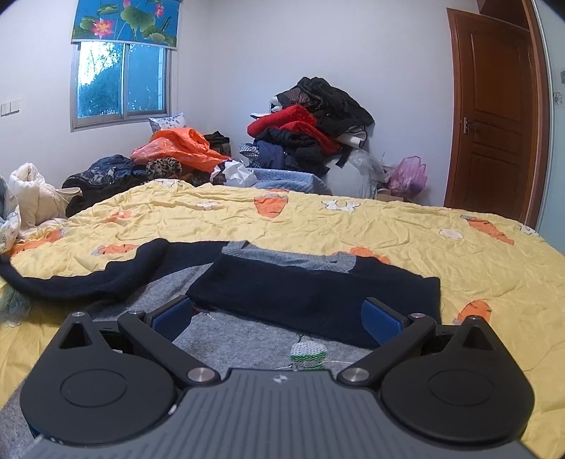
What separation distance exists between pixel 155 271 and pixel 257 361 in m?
0.222

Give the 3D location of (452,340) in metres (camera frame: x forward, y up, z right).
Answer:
(0.065, -0.033, 0.055)

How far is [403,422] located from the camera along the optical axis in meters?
0.038

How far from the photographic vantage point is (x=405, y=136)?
2.019m

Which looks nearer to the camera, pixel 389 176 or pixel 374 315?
pixel 374 315

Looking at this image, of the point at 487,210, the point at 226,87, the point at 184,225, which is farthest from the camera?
the point at 226,87

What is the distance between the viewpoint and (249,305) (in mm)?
281

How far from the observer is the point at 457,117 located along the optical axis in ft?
5.553

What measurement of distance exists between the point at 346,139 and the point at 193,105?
184.1 centimetres

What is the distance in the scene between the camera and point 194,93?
101.77 inches

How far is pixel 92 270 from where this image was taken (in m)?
0.359

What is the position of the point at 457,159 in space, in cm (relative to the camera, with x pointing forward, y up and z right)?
(180.8, 65.5, 153.3)

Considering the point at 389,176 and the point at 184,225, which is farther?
the point at 389,176

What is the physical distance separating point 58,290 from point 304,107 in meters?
1.865

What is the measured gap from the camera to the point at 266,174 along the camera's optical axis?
3.499 ft

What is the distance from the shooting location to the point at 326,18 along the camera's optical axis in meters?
1.876

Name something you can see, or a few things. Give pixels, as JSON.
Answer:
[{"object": "blue-lit window", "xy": [119, 84]}, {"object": "brown wooden door", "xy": [494, 117]}]

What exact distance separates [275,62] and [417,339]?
2.830 meters
